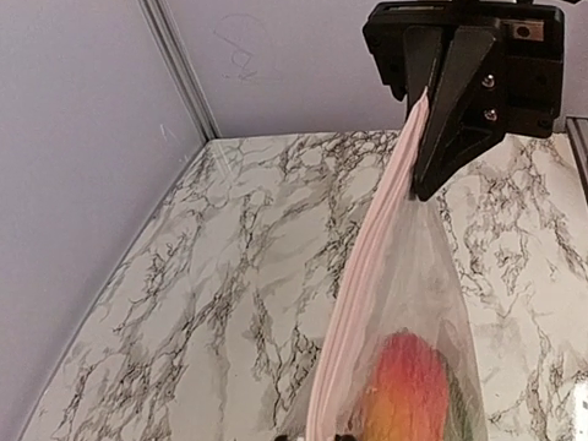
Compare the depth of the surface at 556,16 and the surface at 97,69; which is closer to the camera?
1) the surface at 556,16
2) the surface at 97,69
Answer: 1
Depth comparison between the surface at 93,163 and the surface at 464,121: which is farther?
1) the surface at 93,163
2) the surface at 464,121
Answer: 1
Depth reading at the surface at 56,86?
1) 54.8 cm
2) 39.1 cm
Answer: 1
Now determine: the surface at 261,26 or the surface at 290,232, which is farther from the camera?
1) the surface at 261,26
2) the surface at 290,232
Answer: 1
